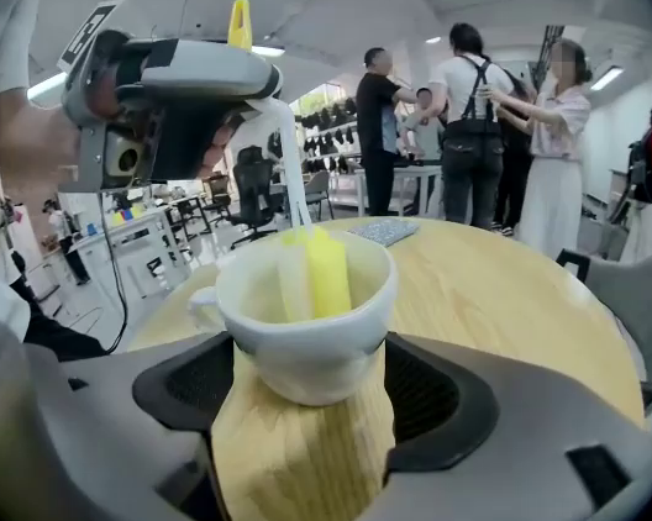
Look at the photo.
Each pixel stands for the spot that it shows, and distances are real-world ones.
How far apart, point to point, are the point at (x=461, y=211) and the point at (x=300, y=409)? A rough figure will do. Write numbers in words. one hundred thirty-one centimetres
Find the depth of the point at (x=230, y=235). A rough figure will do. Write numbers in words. two hundred seventy-seven centimetres
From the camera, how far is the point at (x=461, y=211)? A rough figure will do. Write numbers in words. one hundred two centimetres
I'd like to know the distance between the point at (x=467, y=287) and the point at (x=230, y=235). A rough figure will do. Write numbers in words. three hundred twelve centimetres
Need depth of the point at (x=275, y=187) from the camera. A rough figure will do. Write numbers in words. two hundred forty-eight centimetres
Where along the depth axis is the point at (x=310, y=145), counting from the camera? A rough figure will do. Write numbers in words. three hundred seventeen centimetres
